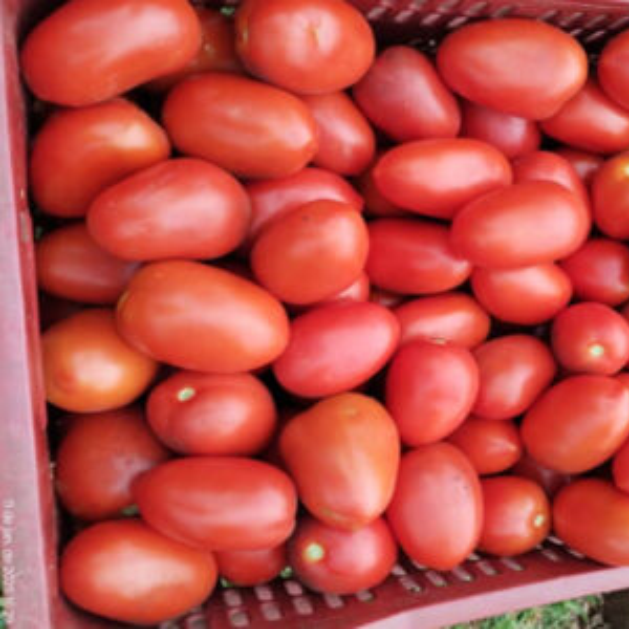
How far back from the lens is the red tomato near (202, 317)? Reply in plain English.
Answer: About 596 mm from the camera.
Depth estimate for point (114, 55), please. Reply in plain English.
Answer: That's 593 mm.
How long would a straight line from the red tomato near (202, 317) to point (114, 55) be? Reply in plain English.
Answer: roughly 124 mm
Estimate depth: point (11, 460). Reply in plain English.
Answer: 568 mm from the camera.
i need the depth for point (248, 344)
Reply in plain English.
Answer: Estimated at 607 mm.
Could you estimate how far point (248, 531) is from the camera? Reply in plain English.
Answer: Around 607 mm.
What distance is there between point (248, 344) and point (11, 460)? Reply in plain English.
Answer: About 114 mm, straight-line.
